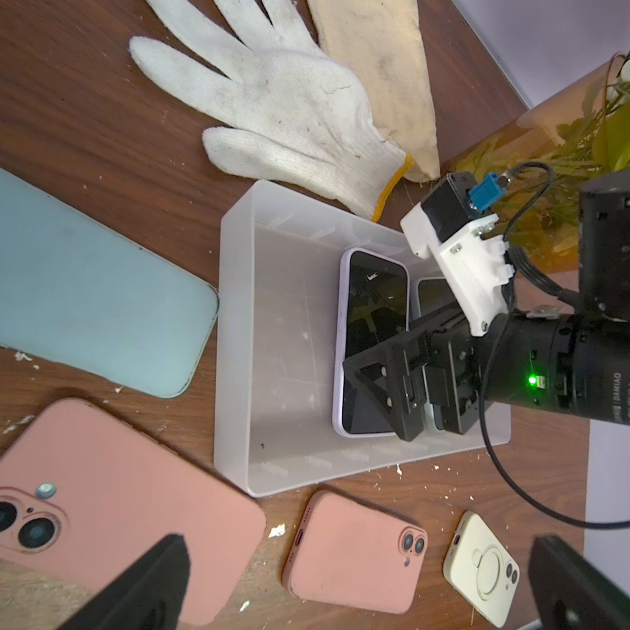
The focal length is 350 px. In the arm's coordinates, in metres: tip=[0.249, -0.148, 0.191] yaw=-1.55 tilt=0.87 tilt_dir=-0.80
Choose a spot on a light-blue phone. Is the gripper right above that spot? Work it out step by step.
Light-blue phone: pixel (29, 262)
Where the gripper would land: (174, 435)
Error right in the picture ≈ -0.074 m
Error up in the picture ≈ 0.092 m
Picture right, in the arm's axes = (cos(yaw), sin(yaw)) = (cos(-1.55), sin(-1.55)) = (0.021, -1.000)
Picture up, in the arm's axes = (-sin(yaw), cos(yaw)) = (1.000, 0.021)
Move = error right × picture right + error up × picture up = -0.074 × (0.021, -1.000) + 0.092 × (1.000, 0.021) = (0.090, 0.076) m
Target = tip + move = (0.249, -0.148) + (0.090, 0.076) = (0.339, -0.072) m
Distance to move = √(0.090² + 0.076²) = 0.118 m
Lined up (within 0.02 m)? 0.118 ≥ 0.02, so no
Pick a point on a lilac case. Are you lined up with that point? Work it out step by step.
Lilac case: pixel (368, 326)
Where the gripper would land: (174, 435)
Error right in the picture ≈ 0.154 m
Error up in the picture ≈ 0.074 m
Picture right, in the arm's axes = (cos(yaw), sin(yaw)) = (cos(-1.55), sin(-1.55)) = (0.021, -1.000)
Picture up, in the arm's axes = (-sin(yaw), cos(yaw)) = (1.000, 0.021)
Move = error right × picture right + error up × picture up = 0.154 × (0.021, -1.000) + 0.074 × (1.000, 0.021) = (0.077, -0.152) m
Target = tip + move = (0.249, -0.148) + (0.077, -0.152) = (0.326, -0.300) m
Distance to move = √(0.077² + (-0.152)²) = 0.170 m
Lined up (within 0.02 m)? 0.170 ≥ 0.02, so no
